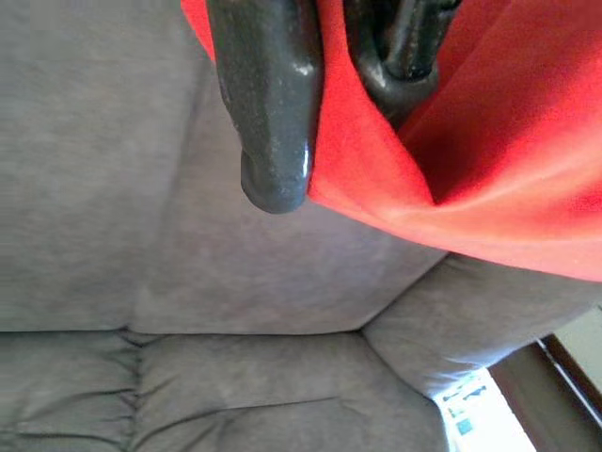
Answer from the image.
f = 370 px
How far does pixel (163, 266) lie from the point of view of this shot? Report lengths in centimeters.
Its depth is about 50.7 centimeters.
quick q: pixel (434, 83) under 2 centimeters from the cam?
no
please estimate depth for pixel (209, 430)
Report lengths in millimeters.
613 millimeters from the camera.
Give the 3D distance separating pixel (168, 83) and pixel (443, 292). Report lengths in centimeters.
Approximately 56.8 centimeters.
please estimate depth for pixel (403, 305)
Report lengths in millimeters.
Roughly 755 millimeters.
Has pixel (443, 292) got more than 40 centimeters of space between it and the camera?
yes
